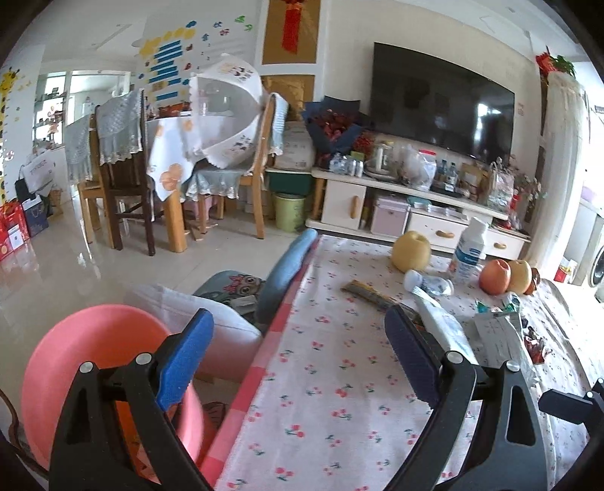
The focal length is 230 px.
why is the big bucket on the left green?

the big bucket on the left is actually pink, not green.

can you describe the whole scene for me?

it's a lived-in home with a shiny tiled floor, a dining table and wooden chairs at the back left, and a large tv above a white cabinet crowded with odds and ends. in front there's a table with a red-and-white patterned cloth holding fruit, a white bottle and some packets. black gripper arms with blue pads reach in from the bottom.

Between the point near (233, 343) and the TV stand near (430, 228), which is further from where the shot was taken? Answer in a sentence.

Out of the TV stand near (430, 228) and the point near (233, 343), the one further from the camera is the TV stand.

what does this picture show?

a bright living and dining room seen from a gripper's camera, with a cluttered table covered in a floral cloth up front and a tv on the far wall.

